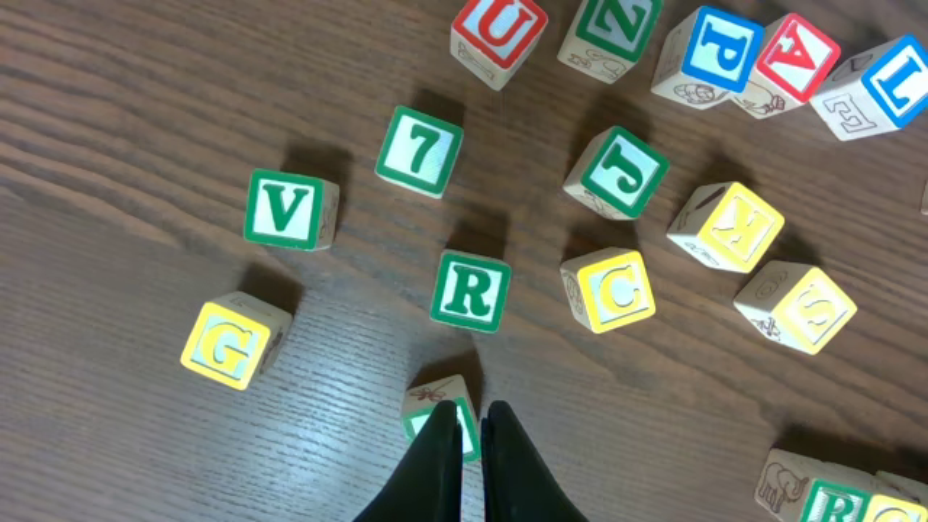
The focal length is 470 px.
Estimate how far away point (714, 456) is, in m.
0.244
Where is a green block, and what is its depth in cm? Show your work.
Pixel: (292, 210)
Edge pixels: (286, 246), (297, 174)
Span in the image = sqrt((297 - 286)^2 + (246 - 174)^2) = 73 px
Actual span ≈ 3.0 cm
Distance from the camera = focal length * actual span / span in the image = 470 * 3.0 / 73 = 19.3 cm
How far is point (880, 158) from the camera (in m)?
0.236
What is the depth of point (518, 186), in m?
0.227
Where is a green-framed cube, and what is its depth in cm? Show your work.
Pixel: (424, 139)
Edge pixels: (407, 187), (432, 116)
Span in the image = sqrt((432 - 407)^2 + (187 - 116)^2) = 75 px
Actual span ≈ 3.1 cm
Distance from the camera = focal length * actual span / span in the image = 470 * 3.1 / 75 = 19.4 cm
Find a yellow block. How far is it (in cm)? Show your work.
Pixel: (614, 282)
Edge pixels: (605, 259), (627, 324)
Span in the image = sqrt((627 - 605)^2 + (324 - 259)^2) = 69 px
Actual span ≈ 3.0 cm
Distance from the camera = focal length * actual span / span in the image = 470 * 3.0 / 69 = 20.4 cm
